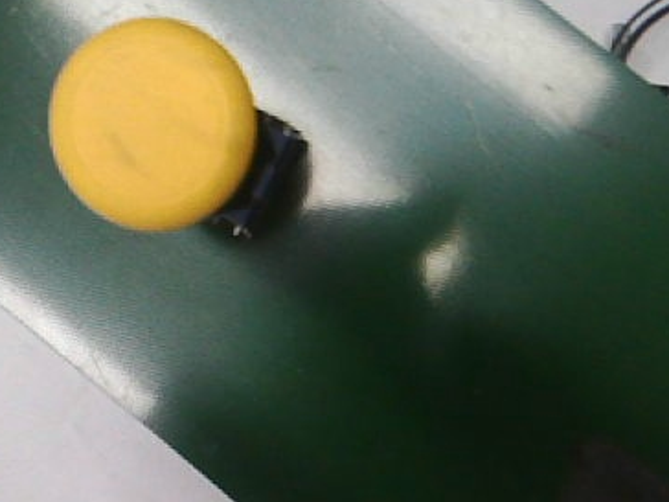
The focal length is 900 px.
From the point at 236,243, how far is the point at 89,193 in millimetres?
73

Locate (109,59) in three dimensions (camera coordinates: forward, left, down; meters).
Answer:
(0.160, 0.040, -0.034)

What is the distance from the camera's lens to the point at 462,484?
23.1 centimetres

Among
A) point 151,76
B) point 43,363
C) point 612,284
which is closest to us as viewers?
point 151,76

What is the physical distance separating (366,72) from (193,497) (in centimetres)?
16.0

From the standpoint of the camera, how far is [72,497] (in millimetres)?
308

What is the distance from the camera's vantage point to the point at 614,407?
22.8cm

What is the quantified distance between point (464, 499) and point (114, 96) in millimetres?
135

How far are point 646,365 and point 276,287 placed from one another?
0.303 feet

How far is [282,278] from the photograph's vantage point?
232mm

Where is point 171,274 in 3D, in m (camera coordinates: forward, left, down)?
(0.234, 0.043, 0.006)

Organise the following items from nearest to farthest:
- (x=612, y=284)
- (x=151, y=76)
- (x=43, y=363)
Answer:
(x=151, y=76)
(x=612, y=284)
(x=43, y=363)

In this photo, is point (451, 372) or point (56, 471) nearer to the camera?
point (451, 372)

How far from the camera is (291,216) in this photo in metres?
0.232

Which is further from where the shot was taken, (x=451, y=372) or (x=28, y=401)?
(x=28, y=401)

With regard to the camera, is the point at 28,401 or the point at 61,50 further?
the point at 28,401

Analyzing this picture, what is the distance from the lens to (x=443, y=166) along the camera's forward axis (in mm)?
229

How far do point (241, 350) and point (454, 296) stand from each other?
56 millimetres

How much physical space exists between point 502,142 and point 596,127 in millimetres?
22

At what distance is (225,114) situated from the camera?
161 millimetres

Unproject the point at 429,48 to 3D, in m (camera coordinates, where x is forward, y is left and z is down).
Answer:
(0.228, -0.023, -0.050)

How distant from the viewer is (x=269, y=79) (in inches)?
9.10

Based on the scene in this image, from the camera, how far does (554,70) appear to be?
0.744 ft
